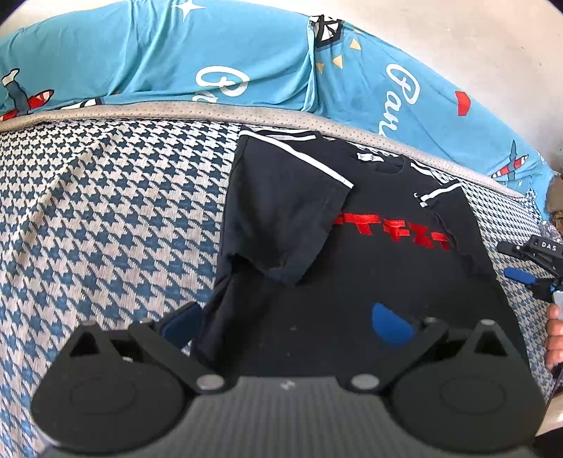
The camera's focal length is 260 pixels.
**how far away is the bed at column 106, row 218 from the camera in this shot
(in m) Digits only.**
0.198

**What margin of depth does point column 508, row 239 have over point column 88, row 222, in m? Digits only.**
0.210

**Camera distance of point column 462, row 286, in m? Digits only.**
0.271

**depth from camera for point column 352, row 142
(in m) Digits only.**
0.388

**What's the z-distance of point column 260, row 85 from the camera, in m? Digits only.**
0.334

**Point column 313, row 413 or point column 369, row 261: which one is nearer the camera?**
point column 313, row 413

